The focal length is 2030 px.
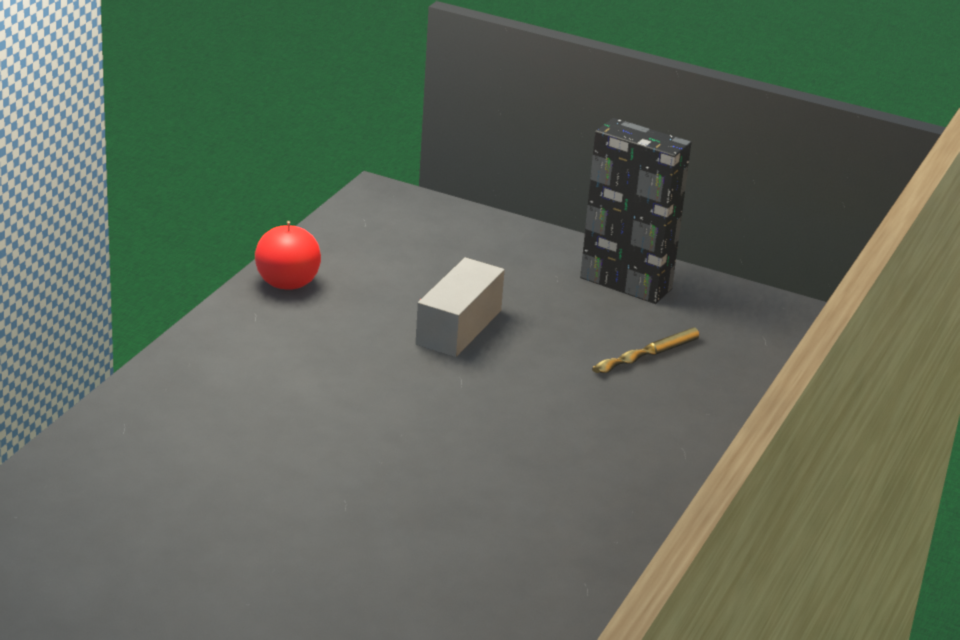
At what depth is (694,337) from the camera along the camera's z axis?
6.473 ft

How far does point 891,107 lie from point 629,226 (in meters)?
2.843

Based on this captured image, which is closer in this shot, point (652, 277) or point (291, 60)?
point (652, 277)

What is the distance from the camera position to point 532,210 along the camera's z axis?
7.782 feet

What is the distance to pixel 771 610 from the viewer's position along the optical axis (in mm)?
1382

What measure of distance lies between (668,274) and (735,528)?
86.3cm

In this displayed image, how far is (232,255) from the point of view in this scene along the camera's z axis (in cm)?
392.3

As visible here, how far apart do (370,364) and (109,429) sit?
0.259m

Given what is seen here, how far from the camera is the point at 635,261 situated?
6.643ft

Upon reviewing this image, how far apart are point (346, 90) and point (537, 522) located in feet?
9.794

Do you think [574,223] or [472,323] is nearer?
[472,323]

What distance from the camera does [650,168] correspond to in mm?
1969

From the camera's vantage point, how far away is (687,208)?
7.477ft

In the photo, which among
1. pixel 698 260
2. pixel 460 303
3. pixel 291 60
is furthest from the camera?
pixel 291 60

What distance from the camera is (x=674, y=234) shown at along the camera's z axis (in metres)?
2.017

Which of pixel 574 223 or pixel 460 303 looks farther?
pixel 574 223

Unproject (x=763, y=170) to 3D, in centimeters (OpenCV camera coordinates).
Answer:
(31.0, -16.3, 221.5)

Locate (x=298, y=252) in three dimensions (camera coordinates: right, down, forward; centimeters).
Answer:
(-17.7, -6.6, 197.9)

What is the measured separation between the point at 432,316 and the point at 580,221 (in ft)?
1.559

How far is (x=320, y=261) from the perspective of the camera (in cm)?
200.9

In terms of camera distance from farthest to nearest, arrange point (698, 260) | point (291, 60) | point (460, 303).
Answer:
1. point (291, 60)
2. point (698, 260)
3. point (460, 303)

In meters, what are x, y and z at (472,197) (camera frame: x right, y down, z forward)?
(-0.009, -0.145, 2.401)

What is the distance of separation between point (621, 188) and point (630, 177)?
0.017 meters
